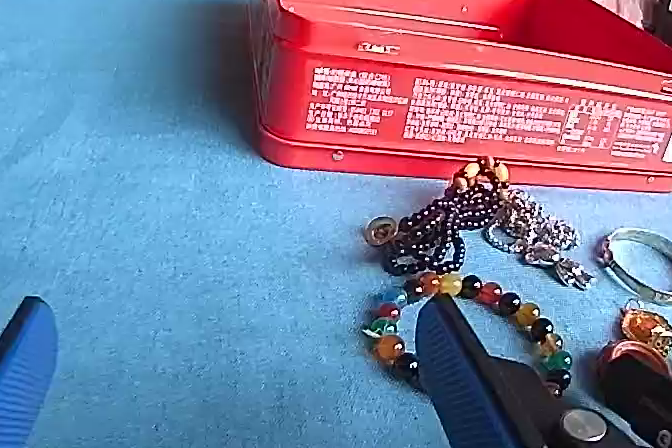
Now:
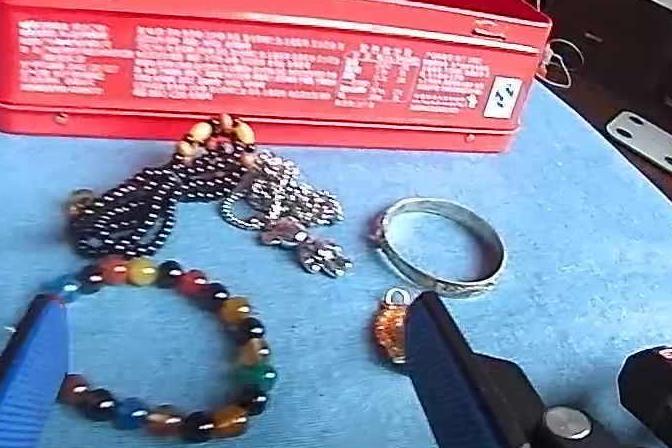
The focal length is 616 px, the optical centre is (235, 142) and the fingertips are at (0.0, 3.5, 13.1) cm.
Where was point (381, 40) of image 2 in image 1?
[596, 95]
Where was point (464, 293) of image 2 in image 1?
out of view
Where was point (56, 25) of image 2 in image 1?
[346, 73]
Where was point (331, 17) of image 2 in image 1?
[561, 75]
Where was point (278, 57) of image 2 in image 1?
[520, 108]
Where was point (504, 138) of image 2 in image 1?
out of view
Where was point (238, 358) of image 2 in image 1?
[536, 350]
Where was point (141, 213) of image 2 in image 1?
[441, 237]
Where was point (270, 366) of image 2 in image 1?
[566, 354]
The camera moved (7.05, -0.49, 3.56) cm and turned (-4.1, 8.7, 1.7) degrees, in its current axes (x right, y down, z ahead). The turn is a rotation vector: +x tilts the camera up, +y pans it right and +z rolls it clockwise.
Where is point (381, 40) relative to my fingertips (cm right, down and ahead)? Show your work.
In image 1: (596, 95)
Lens distortion: too large to triangulate
Depth by eye ≈ 23.8 cm
Right of the camera ≈ 5.8 cm
Down from the camera ≈ -4.0 cm
From the fingertips = (right, down, depth) - fingertips = (5.8, -4.0, 23.8) - (0.0, 3.5, 13.1) = (5.8, -7.5, 10.7) cm
Between the fingers? no
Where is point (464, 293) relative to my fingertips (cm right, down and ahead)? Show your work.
In image 1: out of view, so can't triangulate
Depth by eye ≈ 18.7 cm
Right of the camera ≈ 7.5 cm
Down from the camera ≈ 4.9 cm
From the fingertips = (right, down, depth) - fingertips = (7.5, 4.9, 18.7) - (0.0, 3.5, 13.1) = (7.5, 1.4, 5.6) cm
Between the fingers? no
